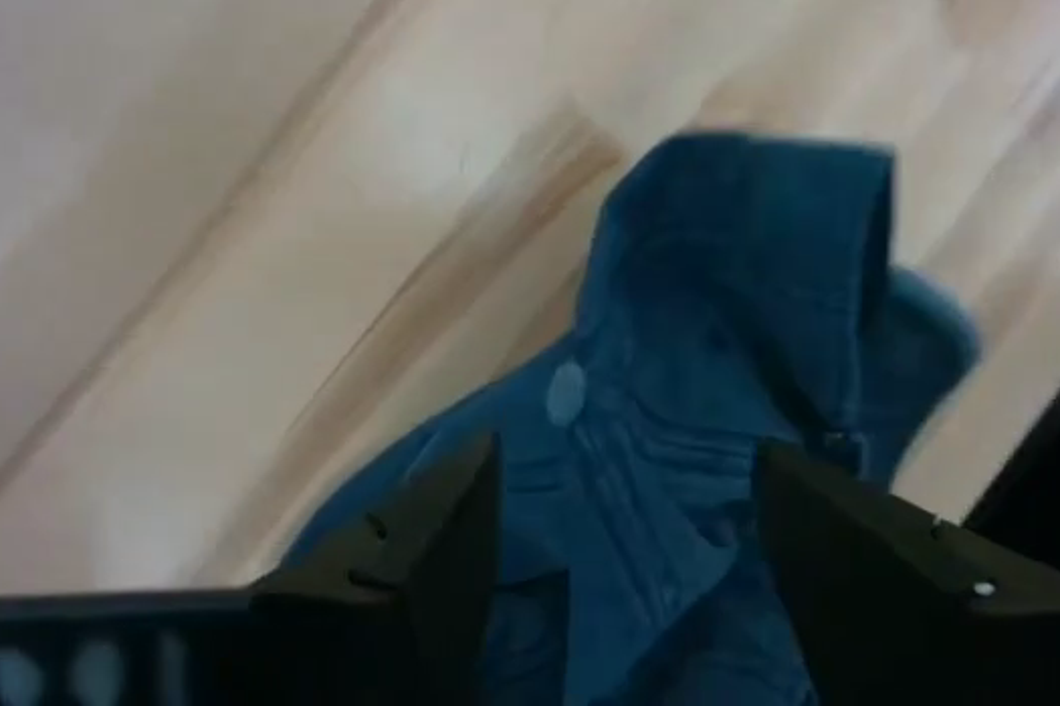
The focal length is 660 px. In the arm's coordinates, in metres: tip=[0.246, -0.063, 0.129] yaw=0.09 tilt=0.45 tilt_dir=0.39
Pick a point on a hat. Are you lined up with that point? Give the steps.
Hat: pixel (703, 384)
Spot straight below the gripper: (445, 328)
Error right in the image ≈ 0.067 m
Error up in the image ≈ -0.013 m
Image right, in the arm's axes = (cos(yaw), sin(yaw)) = (cos(0.09), sin(0.09)) = (0.996, 0.090)
Image up, in the arm's axes = (-sin(yaw), cos(yaw)) = (-0.090, 0.996)
Move = error right × image right + error up × image up = 0.067 × (0.996, 0.090) + (-0.013) × (-0.090, 0.996) = (0.068, -0.007) m
New position = tip + move = (0.246, -0.063) + (0.068, -0.007) = (0.314, -0.070) m
Distance to move = √(0.068² + (-0.007)²) = 0.068 m
Lined up (within 0.02 m)? 0.068 ≥ 0.02, so no
